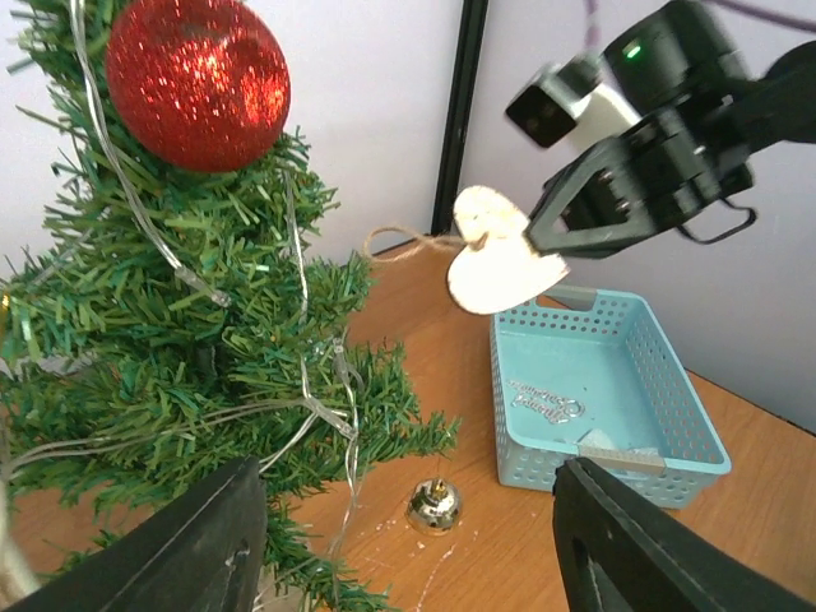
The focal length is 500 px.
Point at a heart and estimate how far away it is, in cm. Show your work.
Position in the image: (497, 273)
Edges: (453, 215), (526, 300)
Size in the image = √((526 − 453)² + (300 − 215)²) = 112 px
True size ≈ 6.3 cm
Distance from the camera = focal length × true size ÷ size in the image = 500 × 6.3 ÷ 112 = 28.1 cm
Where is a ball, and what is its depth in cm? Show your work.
Position in the image: (196, 73)
Edges: (109, 86), (290, 86)
Size in the image = 290 − 109 = 181 px
True size ≈ 4.7 cm
Distance from the camera = focal length × true size ÷ size in the image = 500 × 4.7 ÷ 181 = 13.0 cm
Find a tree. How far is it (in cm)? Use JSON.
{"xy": [176, 383], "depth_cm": 19.1}
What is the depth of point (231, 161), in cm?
14.3
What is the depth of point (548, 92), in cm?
31.4
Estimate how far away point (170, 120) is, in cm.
12.8
